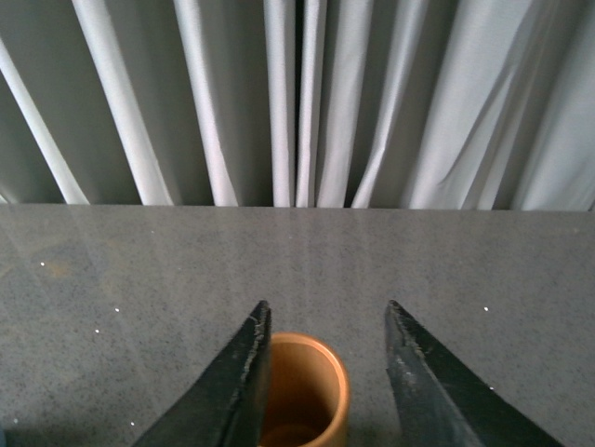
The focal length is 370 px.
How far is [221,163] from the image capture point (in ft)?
1.88

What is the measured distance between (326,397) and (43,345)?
33.9 centimetres

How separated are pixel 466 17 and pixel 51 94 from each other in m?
0.57

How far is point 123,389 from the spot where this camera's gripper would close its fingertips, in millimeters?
350

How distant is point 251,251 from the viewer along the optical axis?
0.53m

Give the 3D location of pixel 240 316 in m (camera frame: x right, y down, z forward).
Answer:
(-0.068, 0.105, 0.439)

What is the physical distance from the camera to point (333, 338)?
1.347ft

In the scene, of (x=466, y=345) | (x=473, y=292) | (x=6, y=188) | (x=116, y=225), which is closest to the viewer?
(x=466, y=345)

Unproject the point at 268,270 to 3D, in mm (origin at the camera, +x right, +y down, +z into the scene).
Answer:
(-39, 58, 500)

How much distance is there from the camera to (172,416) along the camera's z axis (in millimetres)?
61

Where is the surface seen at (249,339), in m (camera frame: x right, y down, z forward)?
(-0.010, 0.024, 0.081)

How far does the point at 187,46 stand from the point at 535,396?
559 mm

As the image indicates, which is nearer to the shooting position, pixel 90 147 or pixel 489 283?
pixel 489 283

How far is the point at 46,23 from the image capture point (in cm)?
49.6

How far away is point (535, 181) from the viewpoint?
58.2 centimetres

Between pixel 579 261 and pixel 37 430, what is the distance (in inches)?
26.03

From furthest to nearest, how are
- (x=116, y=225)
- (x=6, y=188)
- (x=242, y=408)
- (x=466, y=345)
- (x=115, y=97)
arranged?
(x=6, y=188) > (x=116, y=225) > (x=115, y=97) > (x=466, y=345) > (x=242, y=408)

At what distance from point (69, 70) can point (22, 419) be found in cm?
45.7

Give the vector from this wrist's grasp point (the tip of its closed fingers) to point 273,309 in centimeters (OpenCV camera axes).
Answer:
(-3.6, 7.7, 34.6)

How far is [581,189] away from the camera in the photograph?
56.5cm

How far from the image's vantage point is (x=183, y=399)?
0.211ft

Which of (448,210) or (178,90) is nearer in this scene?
(178,90)

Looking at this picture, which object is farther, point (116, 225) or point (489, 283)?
point (116, 225)

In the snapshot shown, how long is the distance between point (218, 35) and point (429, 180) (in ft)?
1.21

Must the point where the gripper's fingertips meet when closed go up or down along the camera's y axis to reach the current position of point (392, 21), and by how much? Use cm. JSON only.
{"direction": "up", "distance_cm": 27.5}

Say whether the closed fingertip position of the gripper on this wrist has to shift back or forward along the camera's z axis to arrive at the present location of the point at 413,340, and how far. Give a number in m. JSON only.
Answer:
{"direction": "back", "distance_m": 0.020}

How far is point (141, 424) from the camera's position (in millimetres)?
338
